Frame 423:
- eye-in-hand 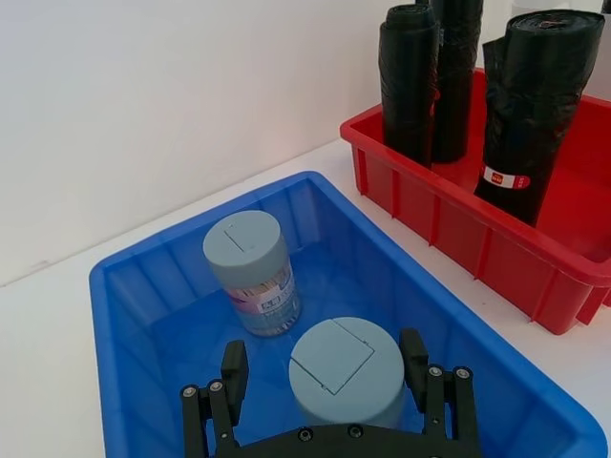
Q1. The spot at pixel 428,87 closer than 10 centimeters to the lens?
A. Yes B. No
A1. B

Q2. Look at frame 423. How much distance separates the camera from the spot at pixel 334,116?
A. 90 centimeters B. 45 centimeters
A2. B

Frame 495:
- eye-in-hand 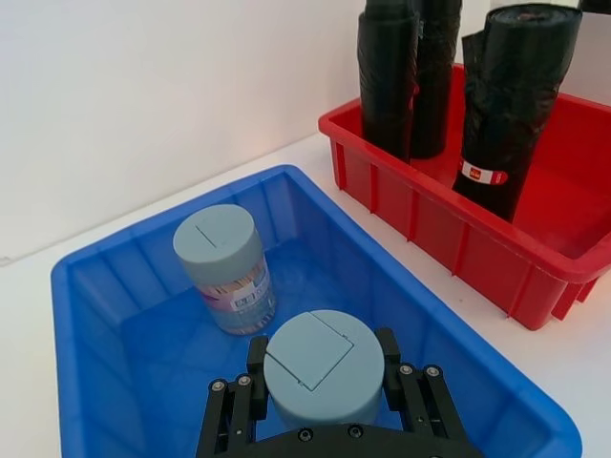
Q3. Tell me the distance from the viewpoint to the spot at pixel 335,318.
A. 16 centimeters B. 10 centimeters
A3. A

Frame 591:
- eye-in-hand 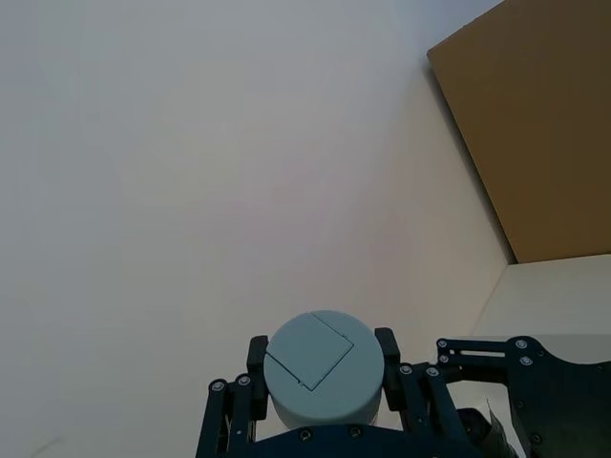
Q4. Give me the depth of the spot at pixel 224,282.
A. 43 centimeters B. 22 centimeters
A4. A

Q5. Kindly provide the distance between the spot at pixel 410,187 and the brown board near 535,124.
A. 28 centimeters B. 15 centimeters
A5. A

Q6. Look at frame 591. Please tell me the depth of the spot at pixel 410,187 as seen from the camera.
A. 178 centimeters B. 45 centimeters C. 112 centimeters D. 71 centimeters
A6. D

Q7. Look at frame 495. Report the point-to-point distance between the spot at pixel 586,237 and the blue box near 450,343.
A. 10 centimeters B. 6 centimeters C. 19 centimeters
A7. C

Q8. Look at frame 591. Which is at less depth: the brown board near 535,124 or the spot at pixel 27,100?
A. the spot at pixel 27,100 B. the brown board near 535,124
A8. A

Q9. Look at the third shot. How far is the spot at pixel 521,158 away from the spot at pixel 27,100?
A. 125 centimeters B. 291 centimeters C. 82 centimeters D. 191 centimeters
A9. C

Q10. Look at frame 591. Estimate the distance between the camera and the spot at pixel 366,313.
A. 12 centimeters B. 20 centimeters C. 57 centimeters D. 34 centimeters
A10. C

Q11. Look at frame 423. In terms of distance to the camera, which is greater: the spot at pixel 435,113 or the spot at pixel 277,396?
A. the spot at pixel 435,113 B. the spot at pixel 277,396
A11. A

